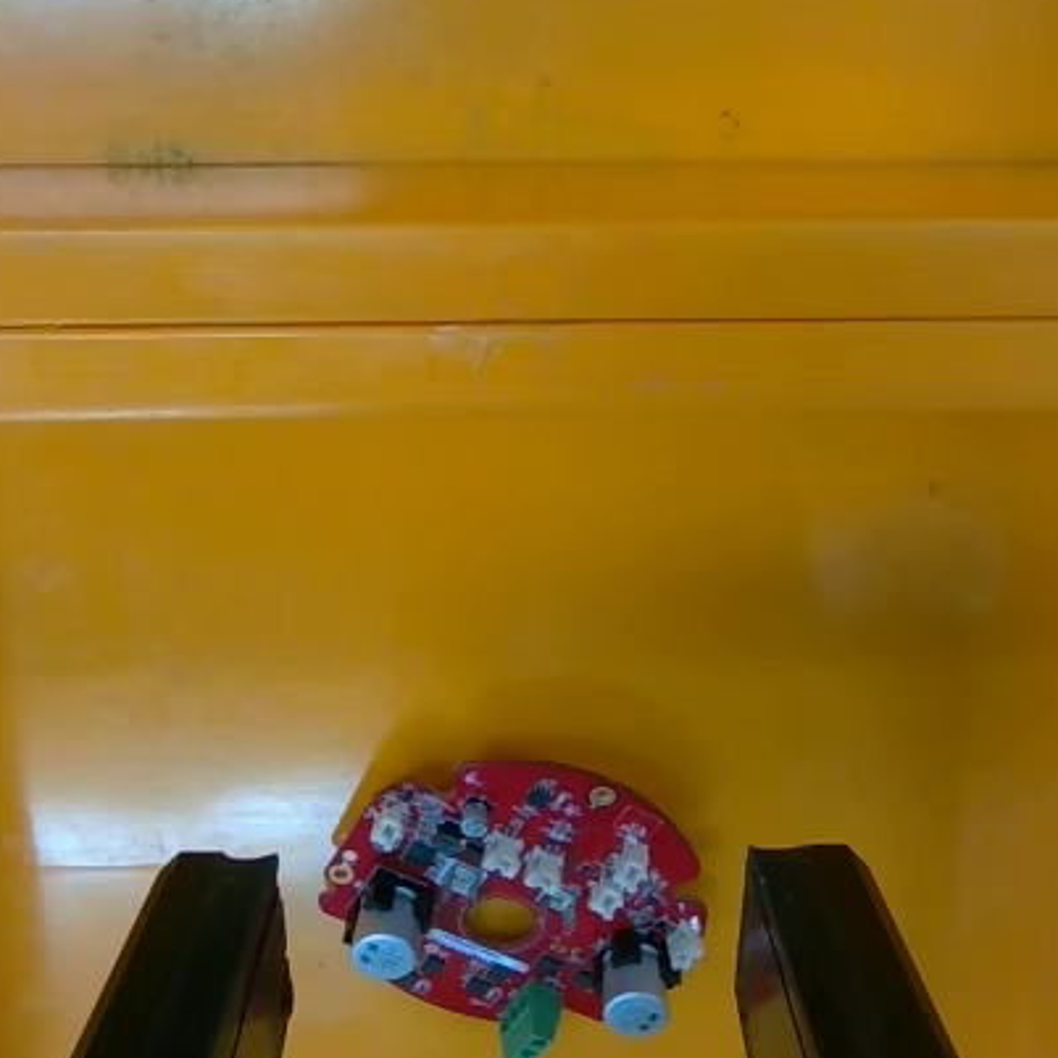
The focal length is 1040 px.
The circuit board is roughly 8.7 cm across.
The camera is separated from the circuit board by 25.3 cm.
